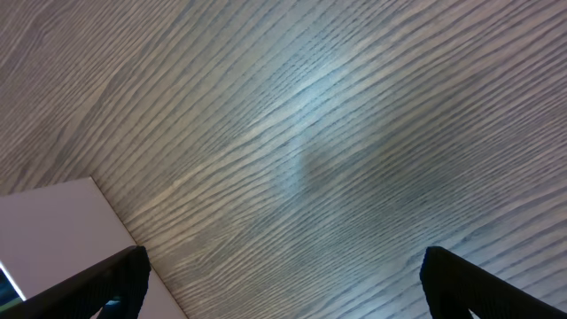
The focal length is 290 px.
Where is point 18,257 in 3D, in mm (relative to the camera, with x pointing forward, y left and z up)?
(207, 191, -72)

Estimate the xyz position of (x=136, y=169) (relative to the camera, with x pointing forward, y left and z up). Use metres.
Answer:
(0.286, 0.144, -0.011)

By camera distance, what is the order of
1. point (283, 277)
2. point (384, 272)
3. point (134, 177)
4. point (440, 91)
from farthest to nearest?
point (134, 177) → point (283, 277) → point (384, 272) → point (440, 91)

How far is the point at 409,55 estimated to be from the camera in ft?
0.703

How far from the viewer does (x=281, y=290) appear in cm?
26.4

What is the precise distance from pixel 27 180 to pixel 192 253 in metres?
0.217

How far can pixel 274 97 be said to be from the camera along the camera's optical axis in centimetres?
24.3

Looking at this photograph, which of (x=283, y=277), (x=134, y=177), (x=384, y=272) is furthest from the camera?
(x=134, y=177)

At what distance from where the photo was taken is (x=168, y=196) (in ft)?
0.922

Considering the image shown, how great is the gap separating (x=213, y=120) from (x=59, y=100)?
17.8cm

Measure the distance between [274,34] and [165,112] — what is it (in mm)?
124

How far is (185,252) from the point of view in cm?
28.4

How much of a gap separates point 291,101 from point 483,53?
0.468ft

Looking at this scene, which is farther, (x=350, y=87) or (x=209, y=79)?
(x=209, y=79)

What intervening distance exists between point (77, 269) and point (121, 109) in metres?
0.148

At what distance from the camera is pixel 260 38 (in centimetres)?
24.0

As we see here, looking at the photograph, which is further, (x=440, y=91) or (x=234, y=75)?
(x=234, y=75)

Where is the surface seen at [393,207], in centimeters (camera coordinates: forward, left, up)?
(23.1, -9.1, -4.0)

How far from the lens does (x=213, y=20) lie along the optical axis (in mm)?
248

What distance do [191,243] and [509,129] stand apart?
28.3cm

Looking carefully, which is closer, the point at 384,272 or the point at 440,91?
the point at 440,91

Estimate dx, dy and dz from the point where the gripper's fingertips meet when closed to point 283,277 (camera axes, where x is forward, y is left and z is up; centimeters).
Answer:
(16.7, -0.2, -7.4)

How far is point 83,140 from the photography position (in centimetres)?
29.8

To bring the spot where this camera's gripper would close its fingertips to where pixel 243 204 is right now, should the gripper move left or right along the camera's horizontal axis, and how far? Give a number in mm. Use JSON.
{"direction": "left", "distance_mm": 34}

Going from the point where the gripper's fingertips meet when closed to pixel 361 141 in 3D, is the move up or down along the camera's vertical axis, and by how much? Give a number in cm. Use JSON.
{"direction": "up", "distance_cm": 4.8}

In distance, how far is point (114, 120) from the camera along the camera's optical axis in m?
0.285

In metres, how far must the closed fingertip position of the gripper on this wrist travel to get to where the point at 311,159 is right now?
0.154
